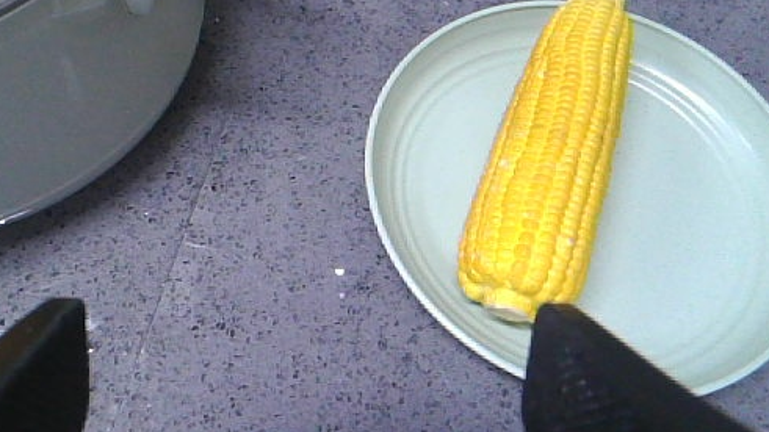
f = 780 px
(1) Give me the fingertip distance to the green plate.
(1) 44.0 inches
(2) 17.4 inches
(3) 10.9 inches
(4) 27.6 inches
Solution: 3
